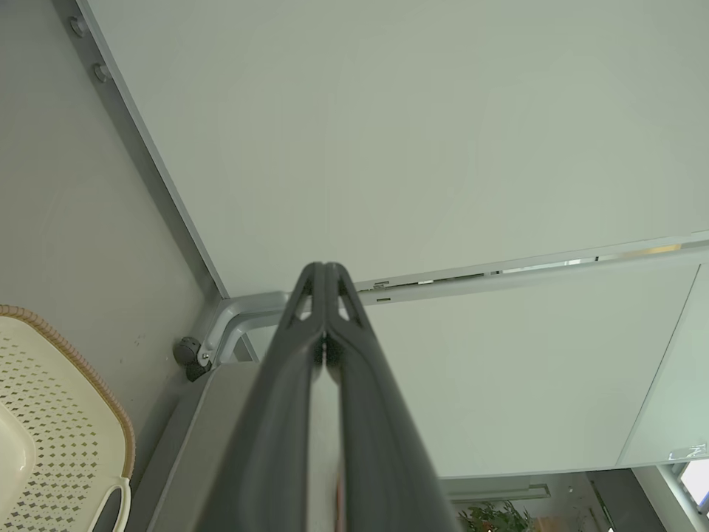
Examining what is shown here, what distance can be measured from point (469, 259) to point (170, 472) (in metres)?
0.744

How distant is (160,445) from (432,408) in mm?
851

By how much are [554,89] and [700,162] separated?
0.346 m

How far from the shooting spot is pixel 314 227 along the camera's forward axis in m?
0.823

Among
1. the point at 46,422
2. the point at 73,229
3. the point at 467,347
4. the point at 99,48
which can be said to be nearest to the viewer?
the point at 46,422

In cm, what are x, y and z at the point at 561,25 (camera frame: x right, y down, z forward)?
(33.5, -39.0, 59.5)

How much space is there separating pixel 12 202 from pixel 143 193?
0.999 ft

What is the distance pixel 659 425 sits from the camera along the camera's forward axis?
1269 mm

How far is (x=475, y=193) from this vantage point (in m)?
0.778

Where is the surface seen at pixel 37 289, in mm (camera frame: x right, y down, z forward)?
(-475, 36, 485)

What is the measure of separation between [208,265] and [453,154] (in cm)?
61.6

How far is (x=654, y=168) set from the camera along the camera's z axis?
2.439 ft

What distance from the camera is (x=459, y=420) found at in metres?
1.254

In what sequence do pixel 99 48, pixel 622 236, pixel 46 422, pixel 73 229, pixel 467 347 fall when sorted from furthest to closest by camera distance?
pixel 467 347 → pixel 622 236 → pixel 99 48 → pixel 73 229 → pixel 46 422

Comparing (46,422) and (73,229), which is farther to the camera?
(73,229)

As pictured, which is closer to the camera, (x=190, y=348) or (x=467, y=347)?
(x=190, y=348)

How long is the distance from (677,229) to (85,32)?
1287mm

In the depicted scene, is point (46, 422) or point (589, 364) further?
point (589, 364)

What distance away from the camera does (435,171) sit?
0.748 m

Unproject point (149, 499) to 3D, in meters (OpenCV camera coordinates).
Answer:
(-0.326, 0.376, 0.544)

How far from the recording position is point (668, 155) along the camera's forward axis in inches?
28.63

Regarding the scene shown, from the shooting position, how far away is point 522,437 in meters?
1.308

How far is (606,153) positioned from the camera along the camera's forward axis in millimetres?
726
